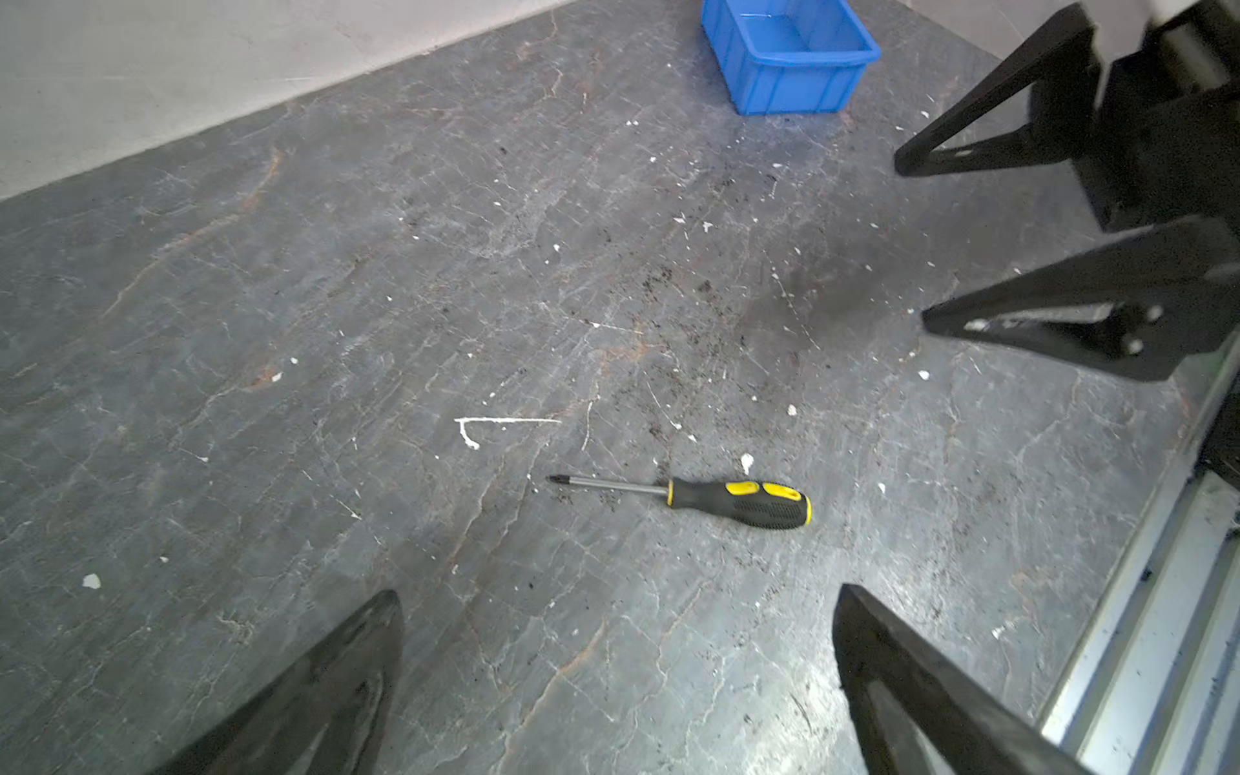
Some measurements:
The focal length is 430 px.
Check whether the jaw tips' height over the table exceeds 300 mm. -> No.
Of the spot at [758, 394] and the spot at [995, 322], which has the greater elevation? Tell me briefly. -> It's the spot at [995, 322].
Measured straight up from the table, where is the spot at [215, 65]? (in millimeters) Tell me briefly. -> Its height is 37 mm.
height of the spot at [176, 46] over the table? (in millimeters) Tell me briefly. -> It's 56 mm up.
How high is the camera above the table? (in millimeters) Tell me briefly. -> The camera is at 280 mm.
